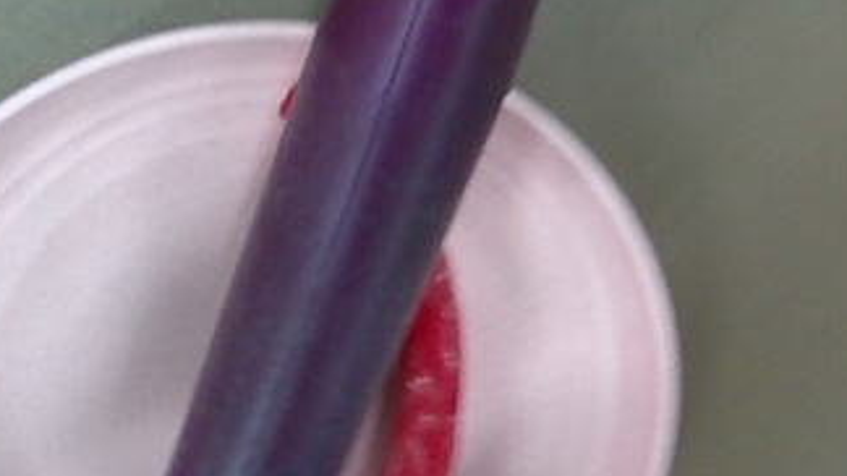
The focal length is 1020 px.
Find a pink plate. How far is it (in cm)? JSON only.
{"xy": [30, 302], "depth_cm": 24.1}
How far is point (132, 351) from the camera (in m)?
0.25
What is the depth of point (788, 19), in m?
0.28
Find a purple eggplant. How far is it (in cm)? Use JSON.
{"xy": [419, 45], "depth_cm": 19.0}
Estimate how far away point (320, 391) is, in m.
0.21
